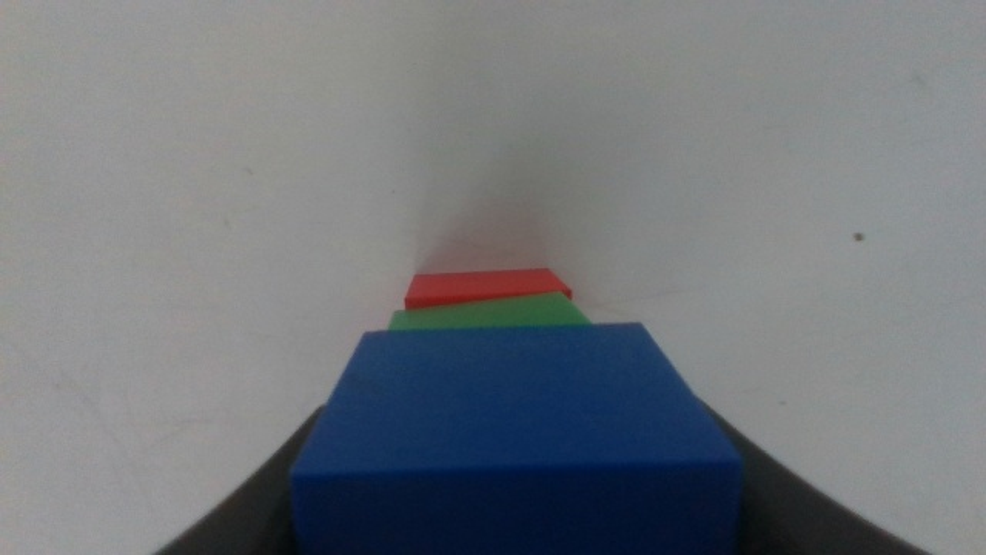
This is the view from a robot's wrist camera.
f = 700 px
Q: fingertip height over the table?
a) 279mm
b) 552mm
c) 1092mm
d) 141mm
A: d) 141mm
